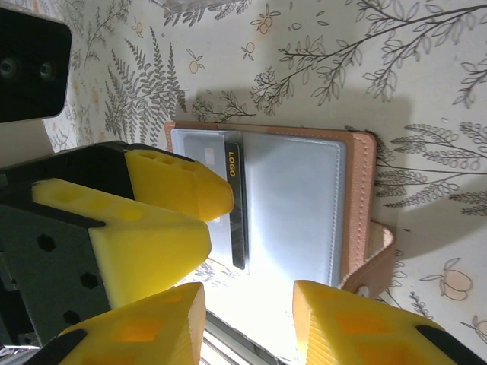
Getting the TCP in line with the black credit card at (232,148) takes 8 mm to the left and 15 mm up.
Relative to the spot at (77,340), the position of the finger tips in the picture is higher.
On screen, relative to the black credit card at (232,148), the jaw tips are lower.
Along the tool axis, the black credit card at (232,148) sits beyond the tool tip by 98 mm.
